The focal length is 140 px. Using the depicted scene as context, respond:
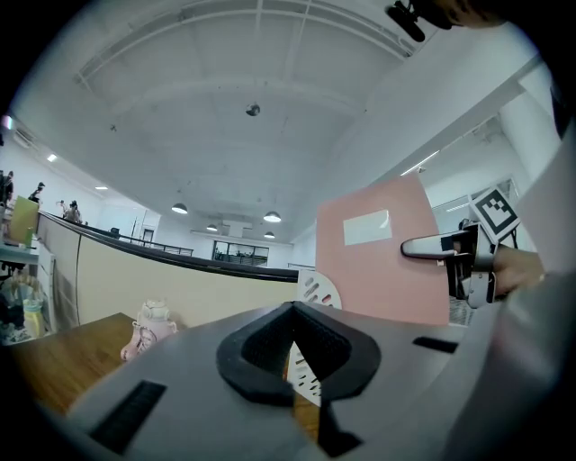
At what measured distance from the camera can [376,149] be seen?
1.452 m

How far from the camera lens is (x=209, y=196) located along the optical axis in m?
4.557

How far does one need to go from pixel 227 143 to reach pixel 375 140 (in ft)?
9.646

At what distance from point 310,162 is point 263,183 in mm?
1565

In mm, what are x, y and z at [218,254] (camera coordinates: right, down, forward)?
(-3421, 1054, 5999)

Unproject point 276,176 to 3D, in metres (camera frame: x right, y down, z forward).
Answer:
(-0.369, -1.562, 3.642)

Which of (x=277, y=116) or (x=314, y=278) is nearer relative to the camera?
(x=314, y=278)

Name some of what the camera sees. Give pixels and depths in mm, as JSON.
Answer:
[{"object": "holder", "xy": [318, 291], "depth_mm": 253}, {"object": "folder", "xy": [382, 262], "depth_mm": 202}]

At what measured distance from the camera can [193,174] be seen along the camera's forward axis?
3.409 metres

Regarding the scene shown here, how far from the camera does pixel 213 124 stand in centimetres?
212.6

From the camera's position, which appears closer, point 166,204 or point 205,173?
point 205,173

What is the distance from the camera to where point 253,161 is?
3135 millimetres

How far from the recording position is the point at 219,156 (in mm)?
2924

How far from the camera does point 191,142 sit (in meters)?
2.442

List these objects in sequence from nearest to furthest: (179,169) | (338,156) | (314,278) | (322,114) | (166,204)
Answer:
1. (314,278)
2. (322,114)
3. (338,156)
4. (179,169)
5. (166,204)

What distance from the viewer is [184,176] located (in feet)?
11.349

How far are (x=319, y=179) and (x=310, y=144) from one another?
1.078m

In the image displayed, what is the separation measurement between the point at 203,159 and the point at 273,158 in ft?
6.118
